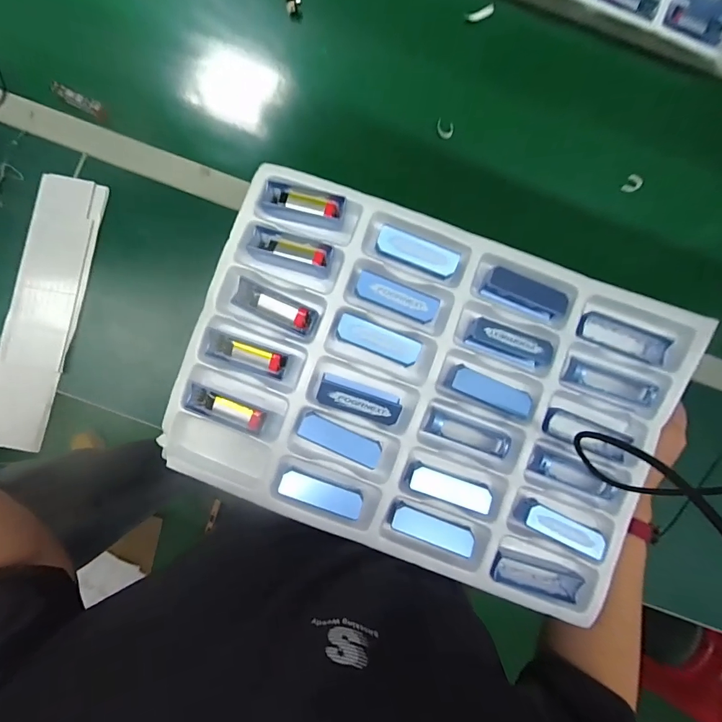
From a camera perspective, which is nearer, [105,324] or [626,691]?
[626,691]

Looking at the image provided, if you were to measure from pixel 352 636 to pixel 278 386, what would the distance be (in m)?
0.214

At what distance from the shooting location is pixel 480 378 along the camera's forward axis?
387 millimetres

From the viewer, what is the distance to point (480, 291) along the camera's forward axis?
40.6cm

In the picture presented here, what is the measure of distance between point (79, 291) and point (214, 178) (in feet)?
0.745

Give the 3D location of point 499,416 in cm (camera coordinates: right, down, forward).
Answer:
(13.3, 5.4, 38.9)

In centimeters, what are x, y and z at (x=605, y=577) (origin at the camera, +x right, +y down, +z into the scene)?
(23.3, 20.8, 38.4)

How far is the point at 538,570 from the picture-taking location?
1.292ft

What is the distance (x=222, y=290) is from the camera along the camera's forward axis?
1.220 ft

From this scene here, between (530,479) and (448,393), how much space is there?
115 millimetres

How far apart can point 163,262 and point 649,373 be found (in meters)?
0.562

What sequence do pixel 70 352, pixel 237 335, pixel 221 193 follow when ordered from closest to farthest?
pixel 237 335
pixel 70 352
pixel 221 193

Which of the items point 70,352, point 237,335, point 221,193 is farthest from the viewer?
point 221,193

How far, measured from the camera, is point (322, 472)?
379 millimetres

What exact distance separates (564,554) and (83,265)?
0.640 m

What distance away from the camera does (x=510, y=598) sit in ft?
1.246

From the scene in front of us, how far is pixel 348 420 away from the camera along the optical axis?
37.2 cm

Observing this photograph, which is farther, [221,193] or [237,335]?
[221,193]

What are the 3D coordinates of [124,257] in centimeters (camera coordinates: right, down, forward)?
(-30.4, -13.3, 50.1)

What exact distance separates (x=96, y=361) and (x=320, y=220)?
1.109 feet

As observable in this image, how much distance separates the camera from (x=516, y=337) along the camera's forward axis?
1.274 feet

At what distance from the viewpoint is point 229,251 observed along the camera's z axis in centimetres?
37.6
